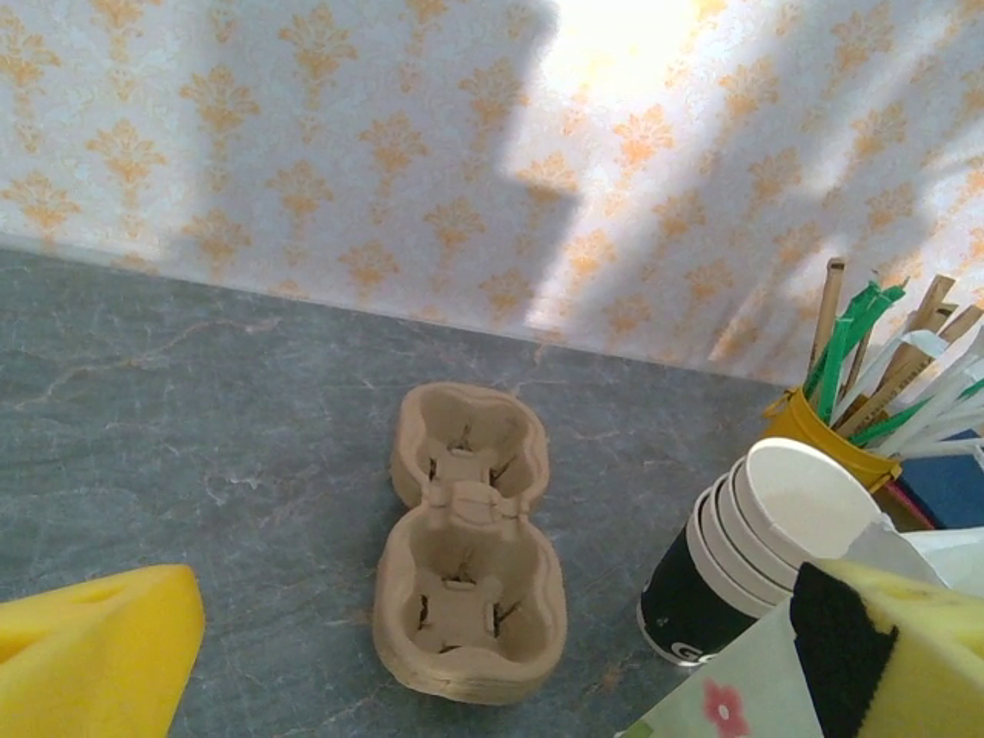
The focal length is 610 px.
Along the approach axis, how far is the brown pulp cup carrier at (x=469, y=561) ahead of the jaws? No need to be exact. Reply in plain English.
Still 22 centimeters.
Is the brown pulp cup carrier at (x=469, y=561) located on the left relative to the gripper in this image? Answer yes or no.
Yes.
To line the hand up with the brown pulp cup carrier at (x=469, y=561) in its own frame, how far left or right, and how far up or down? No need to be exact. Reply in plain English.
Move 1 centimeter to the left and 20 centimeters down.
